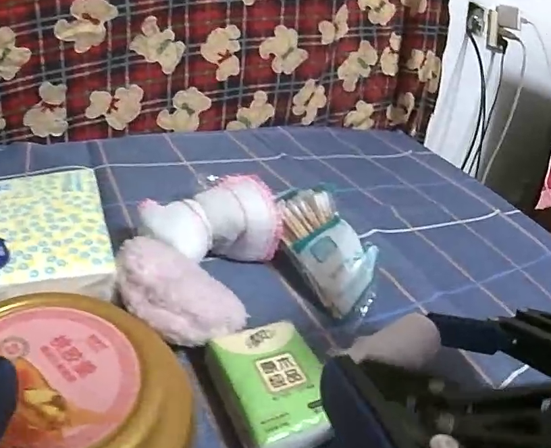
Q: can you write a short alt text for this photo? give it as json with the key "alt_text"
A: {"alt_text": "assorted household items on a blue checked cloth, with teddy bear print fabric behind them"}
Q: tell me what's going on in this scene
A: a bunch of small household things are sitting on a blue checked cloth, including a round tin, a patterned box, a bag of cotton swabs and some soft fuzzy or white bundles. behind them hangs red plaid fabric with teddy bears on it, and there are cables plugged in at the wall on the right. part of a dark gripper pokes in at the lower right.
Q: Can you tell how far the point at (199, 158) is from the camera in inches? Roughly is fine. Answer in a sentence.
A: The point at (199, 158) lies at roughly 19 inches from the camera.
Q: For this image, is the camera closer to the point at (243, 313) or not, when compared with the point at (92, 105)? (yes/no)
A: Yes
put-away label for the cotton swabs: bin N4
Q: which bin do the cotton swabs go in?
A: bin N4
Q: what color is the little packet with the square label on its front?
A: it's mostly green.
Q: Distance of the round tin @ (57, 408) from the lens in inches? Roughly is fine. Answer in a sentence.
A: Measured from the camera, the round tin @ (57, 408) is 5 inches away.
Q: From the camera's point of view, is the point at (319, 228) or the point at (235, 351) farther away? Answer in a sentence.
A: Comparing how far the point at (235, 351) and the point at (319, 228) are from the camera, the farther is the point at (319, 228).
